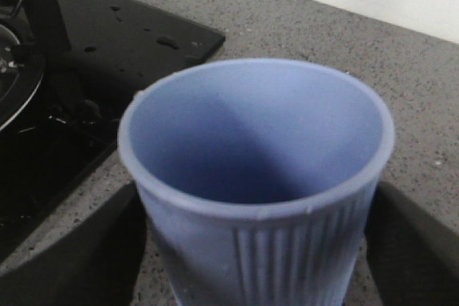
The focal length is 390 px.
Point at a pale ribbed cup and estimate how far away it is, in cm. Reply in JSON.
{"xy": [255, 158], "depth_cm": 15.1}
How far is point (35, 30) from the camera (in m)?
0.259
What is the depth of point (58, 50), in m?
0.276
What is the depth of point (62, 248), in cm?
7.9
